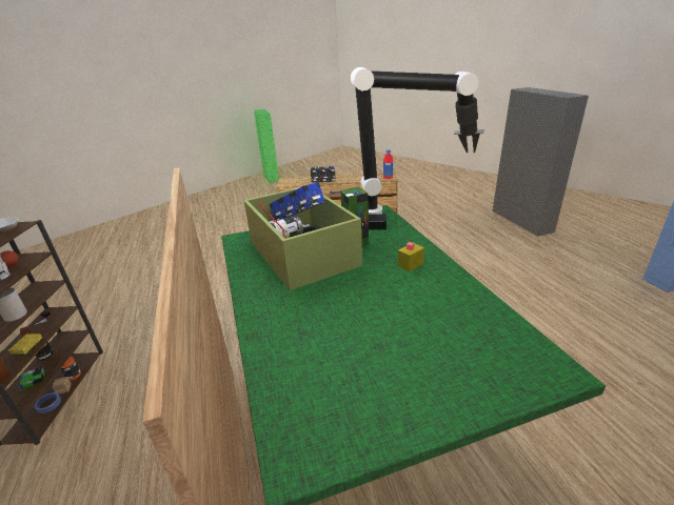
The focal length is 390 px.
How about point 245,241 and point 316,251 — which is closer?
point 316,251

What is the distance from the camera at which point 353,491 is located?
1.364 meters

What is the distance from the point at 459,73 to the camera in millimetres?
1346

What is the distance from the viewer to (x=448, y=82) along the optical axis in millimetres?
1329

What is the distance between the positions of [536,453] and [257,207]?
1.377m

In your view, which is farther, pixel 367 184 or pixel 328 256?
pixel 367 184

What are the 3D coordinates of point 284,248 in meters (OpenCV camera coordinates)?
(-0.149, -0.011, 1.116)

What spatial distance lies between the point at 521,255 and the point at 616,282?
0.555m

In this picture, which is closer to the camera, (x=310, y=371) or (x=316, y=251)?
(x=310, y=371)

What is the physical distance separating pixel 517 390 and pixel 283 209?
0.897 meters

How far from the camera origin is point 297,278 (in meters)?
1.181

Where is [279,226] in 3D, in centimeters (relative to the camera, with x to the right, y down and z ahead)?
(-19.0, -8.5, 128.9)

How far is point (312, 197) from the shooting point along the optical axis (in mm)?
1258

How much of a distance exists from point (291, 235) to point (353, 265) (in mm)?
235

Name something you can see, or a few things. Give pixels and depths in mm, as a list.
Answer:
- block (411, 258): 1221 mm
- jar (290, 226): 1299 mm
- box (297, 201): 1289 mm

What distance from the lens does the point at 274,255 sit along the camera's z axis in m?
1.231

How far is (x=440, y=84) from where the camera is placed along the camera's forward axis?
133.6 cm

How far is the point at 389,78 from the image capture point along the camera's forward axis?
1343 millimetres
